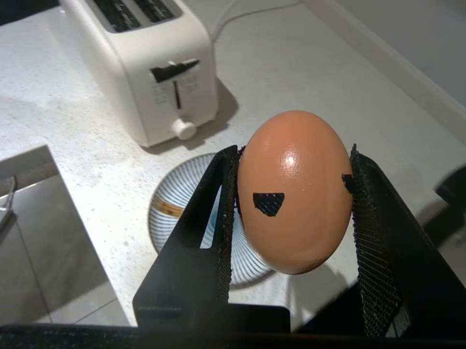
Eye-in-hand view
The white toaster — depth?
about 337 mm
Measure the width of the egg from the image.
about 36 mm
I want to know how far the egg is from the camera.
about 93 mm
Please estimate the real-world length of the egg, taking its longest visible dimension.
about 56 mm
